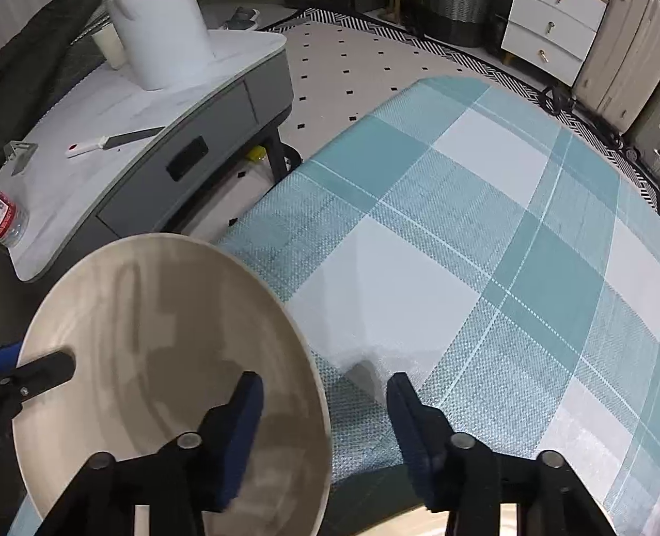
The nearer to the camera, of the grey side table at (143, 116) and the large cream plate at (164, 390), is the large cream plate.
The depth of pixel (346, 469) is 121 mm.
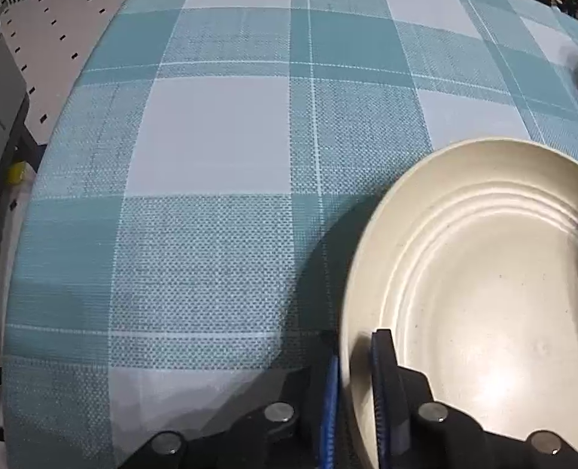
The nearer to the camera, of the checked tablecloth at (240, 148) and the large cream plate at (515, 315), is the large cream plate.
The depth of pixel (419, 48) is 216 mm.
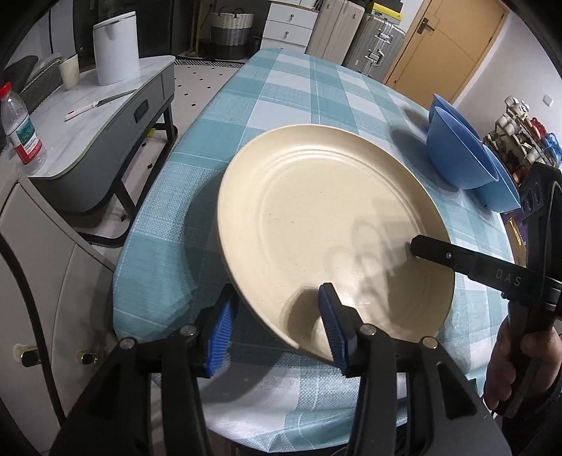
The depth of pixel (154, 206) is 152 mm.
